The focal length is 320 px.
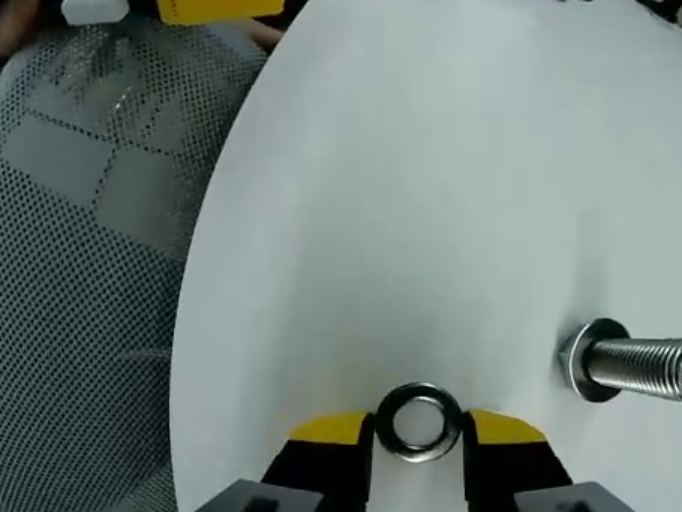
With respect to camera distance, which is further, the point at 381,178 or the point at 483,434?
the point at 381,178

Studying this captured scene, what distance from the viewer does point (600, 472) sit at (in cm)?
8.6

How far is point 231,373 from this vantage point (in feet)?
0.454

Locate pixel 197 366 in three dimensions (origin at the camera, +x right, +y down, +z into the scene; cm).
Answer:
(-7.6, 5.4, 14.4)

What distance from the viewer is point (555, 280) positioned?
116 millimetres

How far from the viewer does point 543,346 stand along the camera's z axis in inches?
4.37

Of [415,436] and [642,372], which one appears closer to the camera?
[642,372]

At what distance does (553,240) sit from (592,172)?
5.1 centimetres

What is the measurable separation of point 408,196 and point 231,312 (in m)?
0.099

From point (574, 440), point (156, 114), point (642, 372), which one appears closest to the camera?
point (642, 372)

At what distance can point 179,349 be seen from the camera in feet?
0.486

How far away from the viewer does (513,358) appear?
113mm

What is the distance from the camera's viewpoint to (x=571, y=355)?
98mm

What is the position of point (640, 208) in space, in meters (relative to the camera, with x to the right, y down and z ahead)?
(0.159, -0.030, 0.112)

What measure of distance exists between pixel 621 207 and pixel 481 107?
0.094 meters

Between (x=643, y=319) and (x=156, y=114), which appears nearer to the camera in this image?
(x=643, y=319)

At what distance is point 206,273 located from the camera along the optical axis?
0.154 meters

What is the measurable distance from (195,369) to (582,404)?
7.39 inches

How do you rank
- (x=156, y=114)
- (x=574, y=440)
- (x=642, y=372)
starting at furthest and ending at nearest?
(x=156, y=114)
(x=574, y=440)
(x=642, y=372)

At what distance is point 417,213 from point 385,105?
66mm

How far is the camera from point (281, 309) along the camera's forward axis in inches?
5.51

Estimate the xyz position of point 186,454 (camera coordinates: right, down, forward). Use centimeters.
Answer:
(-9.2, 10.4, 13.5)

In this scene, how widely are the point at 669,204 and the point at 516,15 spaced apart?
0.576 feet
